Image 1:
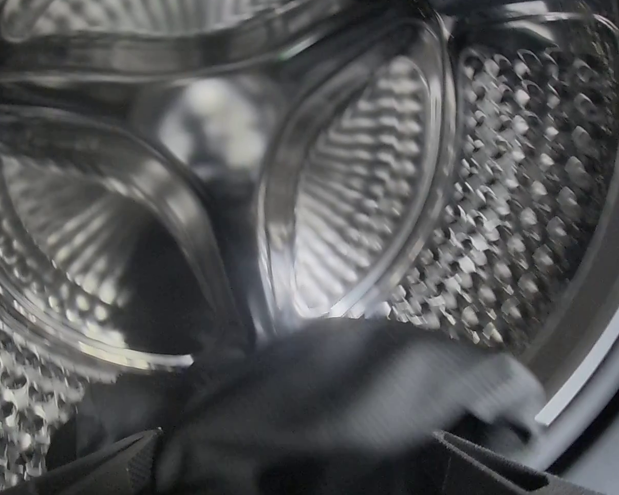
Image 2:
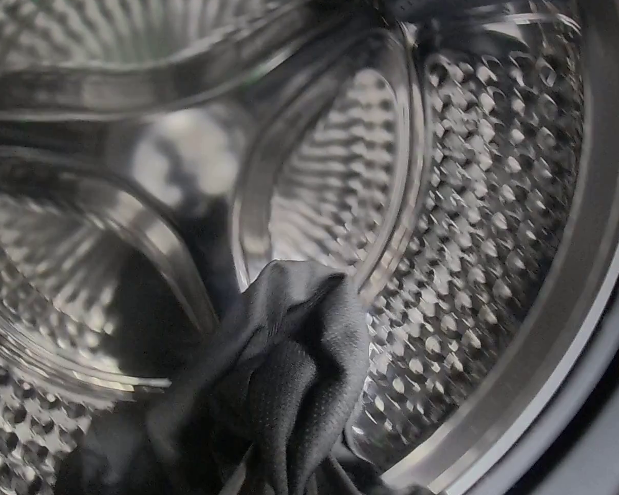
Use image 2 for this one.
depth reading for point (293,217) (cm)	26
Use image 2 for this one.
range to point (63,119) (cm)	14
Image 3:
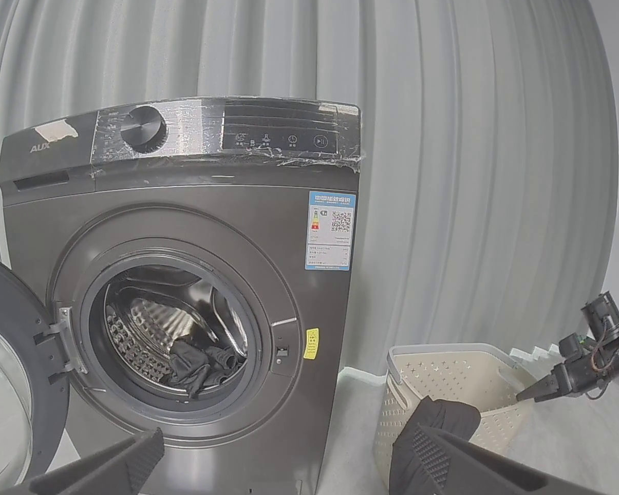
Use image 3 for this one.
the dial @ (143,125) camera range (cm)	31
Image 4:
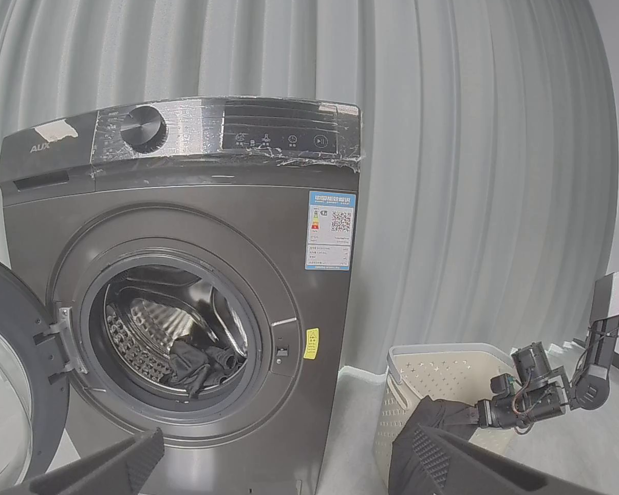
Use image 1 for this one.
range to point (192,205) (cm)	19
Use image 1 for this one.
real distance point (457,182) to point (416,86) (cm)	11
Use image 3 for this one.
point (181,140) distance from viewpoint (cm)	33
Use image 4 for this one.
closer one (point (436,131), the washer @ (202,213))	washer @ (202,213)
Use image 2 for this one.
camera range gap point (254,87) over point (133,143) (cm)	3
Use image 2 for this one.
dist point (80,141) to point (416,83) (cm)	31
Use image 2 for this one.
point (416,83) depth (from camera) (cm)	26
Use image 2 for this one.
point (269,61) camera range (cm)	19
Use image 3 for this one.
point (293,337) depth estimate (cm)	41
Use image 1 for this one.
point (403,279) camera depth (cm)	32
